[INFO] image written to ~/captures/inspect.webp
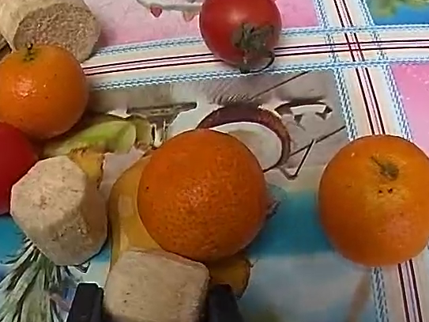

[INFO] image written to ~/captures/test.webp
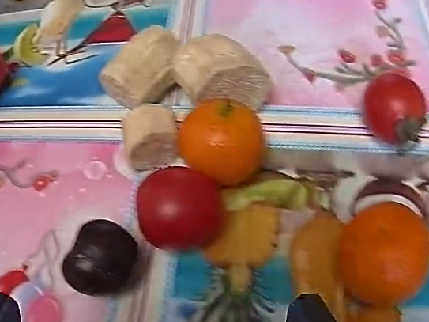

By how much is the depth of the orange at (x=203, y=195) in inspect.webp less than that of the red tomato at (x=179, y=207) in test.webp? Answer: 5.1cm
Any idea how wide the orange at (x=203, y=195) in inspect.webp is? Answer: approx. 3.5cm
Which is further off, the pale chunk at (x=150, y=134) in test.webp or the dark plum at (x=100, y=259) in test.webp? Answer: the pale chunk
